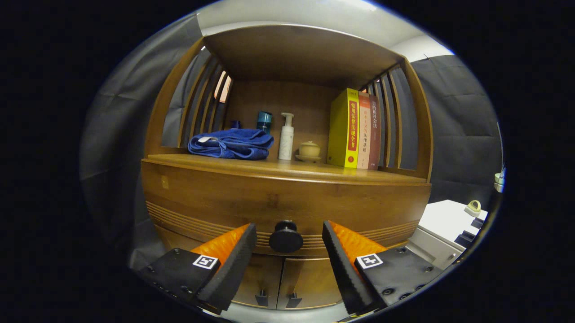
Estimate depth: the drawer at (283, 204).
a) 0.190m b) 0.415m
a) 0.190m
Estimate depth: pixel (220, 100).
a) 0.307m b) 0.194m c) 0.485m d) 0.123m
c) 0.485m
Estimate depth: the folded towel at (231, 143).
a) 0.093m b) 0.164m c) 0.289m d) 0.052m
c) 0.289m
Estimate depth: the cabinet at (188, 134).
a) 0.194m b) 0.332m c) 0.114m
b) 0.332m
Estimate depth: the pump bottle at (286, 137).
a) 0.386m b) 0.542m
b) 0.542m
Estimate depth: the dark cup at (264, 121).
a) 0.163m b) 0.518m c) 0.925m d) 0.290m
b) 0.518m
